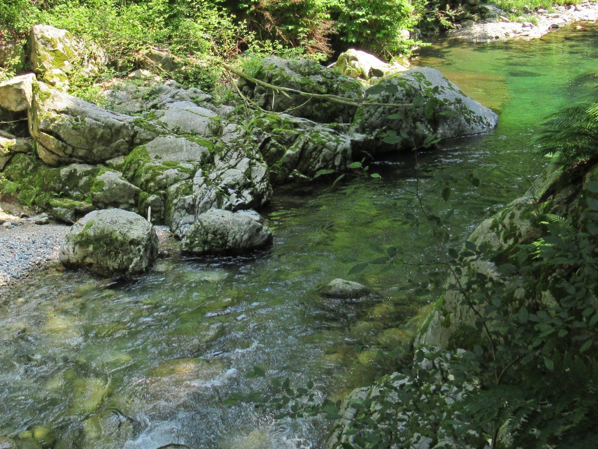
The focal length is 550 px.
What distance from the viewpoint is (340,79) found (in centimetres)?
1136

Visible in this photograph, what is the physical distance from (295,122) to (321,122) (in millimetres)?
980

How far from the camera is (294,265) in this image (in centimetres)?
714

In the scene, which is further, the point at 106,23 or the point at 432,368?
the point at 106,23

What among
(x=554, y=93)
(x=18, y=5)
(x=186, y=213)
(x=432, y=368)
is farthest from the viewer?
(x=554, y=93)

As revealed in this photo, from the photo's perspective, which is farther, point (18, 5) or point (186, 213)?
point (18, 5)

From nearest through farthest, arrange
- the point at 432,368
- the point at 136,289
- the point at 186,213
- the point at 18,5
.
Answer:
the point at 432,368, the point at 136,289, the point at 186,213, the point at 18,5

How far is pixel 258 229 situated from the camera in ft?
24.9

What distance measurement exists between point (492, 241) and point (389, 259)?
221 cm

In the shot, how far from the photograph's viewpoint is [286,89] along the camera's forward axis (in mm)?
10324

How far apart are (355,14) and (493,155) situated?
7245 millimetres

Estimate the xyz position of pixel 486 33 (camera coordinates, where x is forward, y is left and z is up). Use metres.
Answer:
(24.21, -7.74, 8.09)

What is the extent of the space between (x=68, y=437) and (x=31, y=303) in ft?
7.64

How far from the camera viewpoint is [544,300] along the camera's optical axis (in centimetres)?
362

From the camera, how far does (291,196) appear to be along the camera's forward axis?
9546 millimetres

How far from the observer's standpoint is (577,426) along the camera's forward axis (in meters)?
1.85

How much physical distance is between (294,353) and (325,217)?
348 cm

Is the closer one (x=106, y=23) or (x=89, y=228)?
(x=89, y=228)

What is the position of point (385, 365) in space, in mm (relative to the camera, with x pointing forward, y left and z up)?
(5132, -721, -1218)

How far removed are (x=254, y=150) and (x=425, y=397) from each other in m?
6.40

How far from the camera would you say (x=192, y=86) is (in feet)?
36.3

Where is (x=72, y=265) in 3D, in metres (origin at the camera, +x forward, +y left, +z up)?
(6.91, 2.95, -0.54)

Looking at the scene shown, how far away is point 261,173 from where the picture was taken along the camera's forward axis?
9022 millimetres
